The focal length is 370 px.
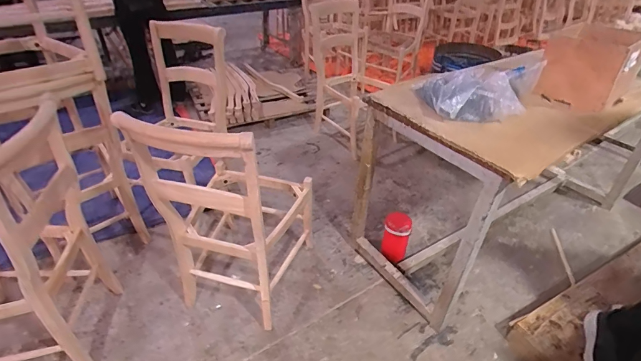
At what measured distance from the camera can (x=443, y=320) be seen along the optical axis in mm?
1483

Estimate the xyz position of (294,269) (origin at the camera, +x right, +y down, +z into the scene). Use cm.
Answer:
(-11.9, 41.6, 171.3)

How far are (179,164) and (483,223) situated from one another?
4.303 feet

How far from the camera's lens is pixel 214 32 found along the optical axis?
5.924 ft

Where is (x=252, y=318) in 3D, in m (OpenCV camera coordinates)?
(-0.276, 0.562, 1.500)

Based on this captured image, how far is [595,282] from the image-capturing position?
150.9cm

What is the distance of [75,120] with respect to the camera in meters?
1.679

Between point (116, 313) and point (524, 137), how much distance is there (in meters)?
1.657

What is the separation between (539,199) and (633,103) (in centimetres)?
85.7

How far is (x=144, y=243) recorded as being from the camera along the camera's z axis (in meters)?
1.802

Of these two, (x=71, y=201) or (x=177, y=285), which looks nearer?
(x=71, y=201)

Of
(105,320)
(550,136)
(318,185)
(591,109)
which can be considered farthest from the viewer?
(318,185)

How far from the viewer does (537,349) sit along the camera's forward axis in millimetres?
1303

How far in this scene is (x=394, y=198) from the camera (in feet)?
7.006

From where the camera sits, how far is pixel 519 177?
3.293ft

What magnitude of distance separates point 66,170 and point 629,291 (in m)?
2.105

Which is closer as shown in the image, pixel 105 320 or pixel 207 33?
pixel 105 320

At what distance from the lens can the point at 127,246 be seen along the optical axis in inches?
70.82

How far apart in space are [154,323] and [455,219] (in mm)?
1542

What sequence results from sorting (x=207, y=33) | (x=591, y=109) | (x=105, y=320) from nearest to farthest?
1. (x=591, y=109)
2. (x=105, y=320)
3. (x=207, y=33)

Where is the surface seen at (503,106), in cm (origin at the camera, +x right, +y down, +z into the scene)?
(60.0, -24.4, 120.3)

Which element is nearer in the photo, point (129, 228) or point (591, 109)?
point (591, 109)

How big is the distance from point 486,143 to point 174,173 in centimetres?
141.3
